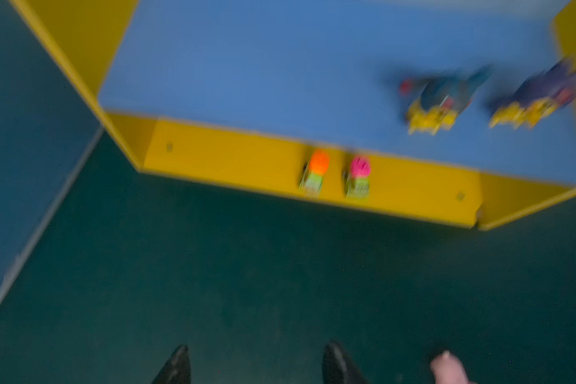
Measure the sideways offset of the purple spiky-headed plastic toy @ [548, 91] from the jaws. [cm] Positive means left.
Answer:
-24
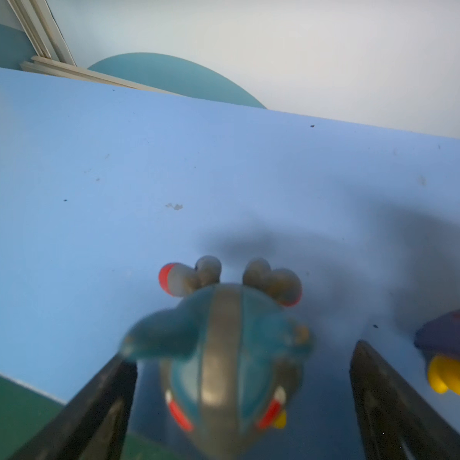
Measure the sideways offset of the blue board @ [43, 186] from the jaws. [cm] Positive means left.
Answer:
13
